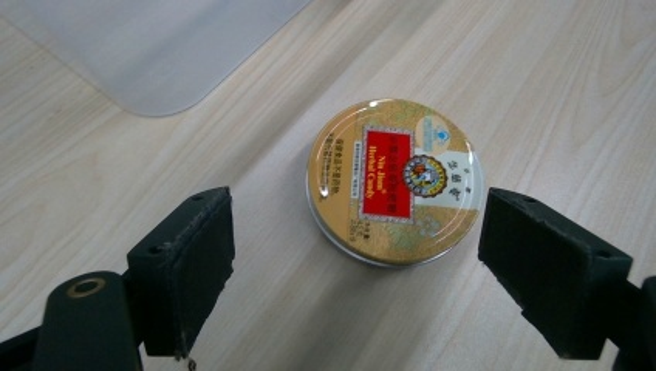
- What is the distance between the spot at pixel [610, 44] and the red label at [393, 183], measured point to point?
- Approximately 17.3 centimetres
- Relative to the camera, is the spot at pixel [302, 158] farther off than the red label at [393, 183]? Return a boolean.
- True
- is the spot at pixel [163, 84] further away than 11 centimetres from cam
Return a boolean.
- True
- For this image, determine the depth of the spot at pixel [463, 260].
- Approximately 14.6 centimetres
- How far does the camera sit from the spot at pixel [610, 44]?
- Approximately 19.4 centimetres
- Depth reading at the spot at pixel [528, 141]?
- Approximately 16.9 centimetres
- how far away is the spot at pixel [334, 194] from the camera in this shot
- Approximately 12.9 centimetres
